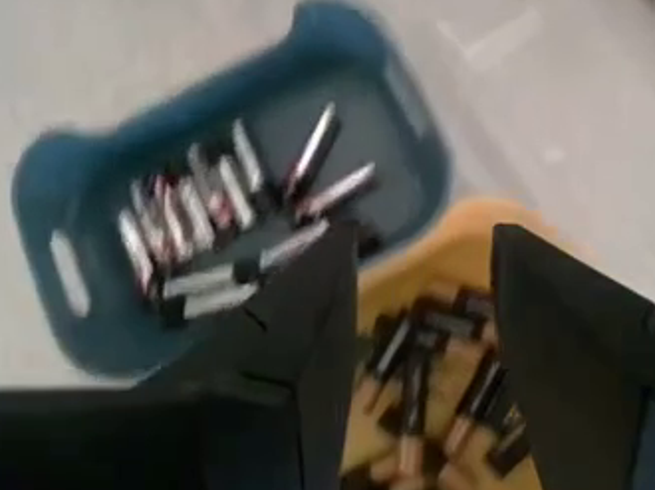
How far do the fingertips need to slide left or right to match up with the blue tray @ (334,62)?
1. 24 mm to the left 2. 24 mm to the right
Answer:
1
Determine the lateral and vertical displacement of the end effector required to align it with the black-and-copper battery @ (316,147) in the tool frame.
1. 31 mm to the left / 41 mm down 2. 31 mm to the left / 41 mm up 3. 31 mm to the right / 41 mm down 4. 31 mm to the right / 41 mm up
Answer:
1
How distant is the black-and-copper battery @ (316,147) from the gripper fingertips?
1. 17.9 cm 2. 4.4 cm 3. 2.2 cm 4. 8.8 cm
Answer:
1
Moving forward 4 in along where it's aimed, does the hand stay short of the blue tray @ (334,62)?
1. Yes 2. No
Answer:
1
